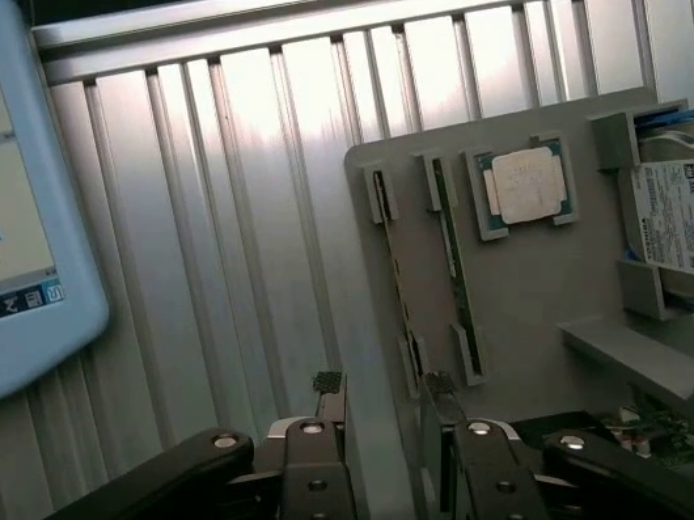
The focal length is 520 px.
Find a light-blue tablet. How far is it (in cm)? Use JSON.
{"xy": [17, 290], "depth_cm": 29.8}
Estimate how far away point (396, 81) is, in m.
0.333
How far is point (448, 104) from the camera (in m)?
0.335
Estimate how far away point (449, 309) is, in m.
0.334
